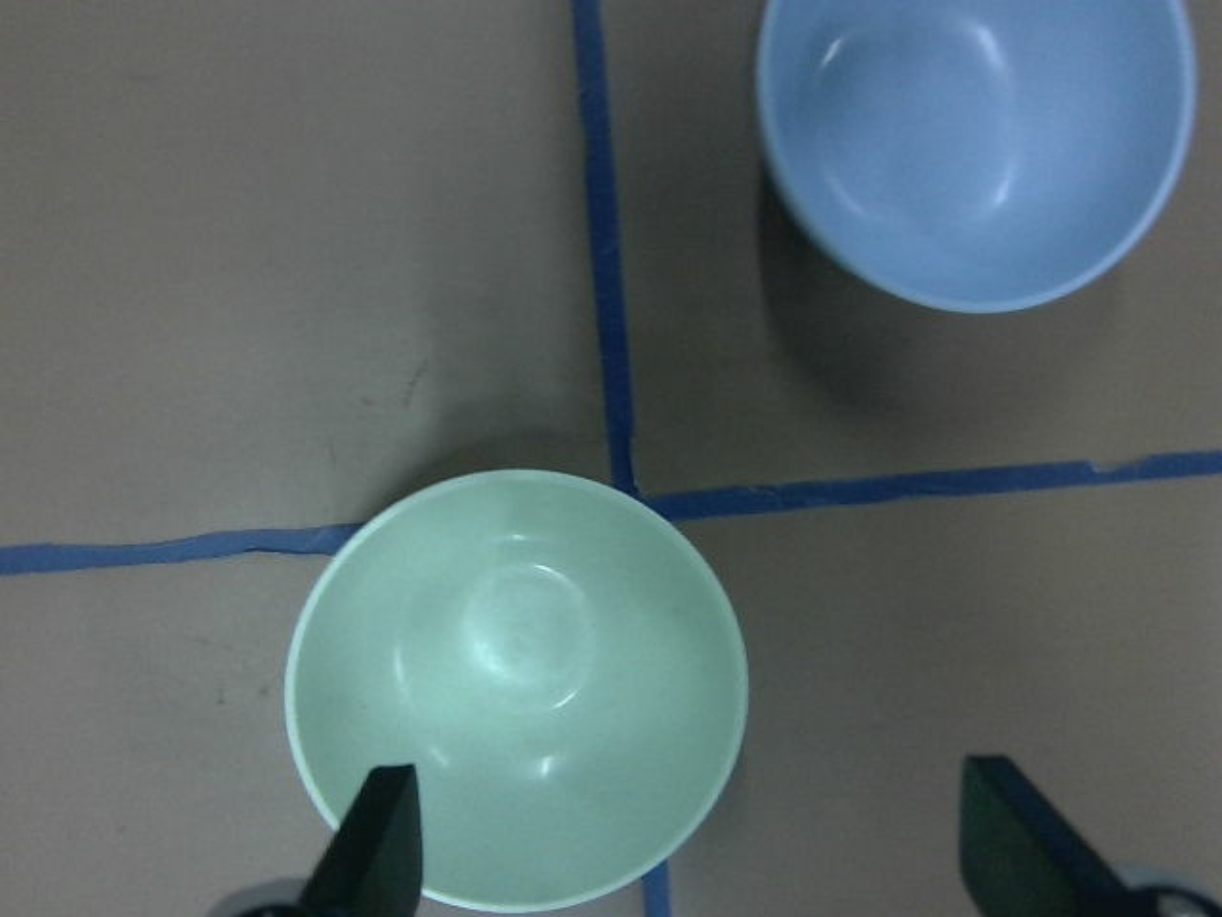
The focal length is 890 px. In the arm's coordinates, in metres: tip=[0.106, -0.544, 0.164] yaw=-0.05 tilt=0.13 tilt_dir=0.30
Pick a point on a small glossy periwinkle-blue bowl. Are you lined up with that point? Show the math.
Small glossy periwinkle-blue bowl: pixel (974, 142)
Where the gripper would land: (604, 597)
Gap right in the image: about 0.132 m
Gap up in the image: about 0.156 m
Image right, in the arm's axes = (cos(yaw), sin(yaw)) = (cos(-0.05), sin(-0.05)) = (0.999, -0.050)
Image up, in the arm's axes = (-sin(yaw), cos(yaw)) = (0.050, 0.999)
Move = gap right * image right + gap up * image up = 0.132 * (0.999, -0.050) + 0.156 * (0.050, 0.999) = (0.140, 0.149) m
Target = tip + move = (0.106, -0.544) + (0.140, 0.149) = (0.246, -0.395) m
Distance to move = sqrt(0.140^2 + 0.149^2) = 0.204 m
Lined up (within 0.02 m)? 0.204 >= 0.02, so no
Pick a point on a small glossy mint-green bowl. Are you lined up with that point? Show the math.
Small glossy mint-green bowl: pixel (516, 688)
Where the gripper would land: (604, 597)
Gap right in the image: about -0.031 m
Gap up in the image: about -0.034 m
Image right, in the arm's axes = (cos(yaw), sin(yaw)) = (cos(-0.05), sin(-0.05)) = (0.999, -0.050)
Image up, in the arm's axes = (-sin(yaw), cos(yaw)) = (0.050, 0.999)
Move = gap right * image right + gap up * image up = -0.031 * (0.999, -0.050) + (-0.034) * (0.050, 0.999) = (-0.033, -0.032) m
Target = tip + move = (0.106, -0.544) + (-0.033, -0.032) = (0.073, -0.576) m
Distance to move = sqrt((-0.033)^2 + (-0.032)^2) = 0.046 m
Lined up (within 0.02 m)? 0.046 >= 0.02, so no
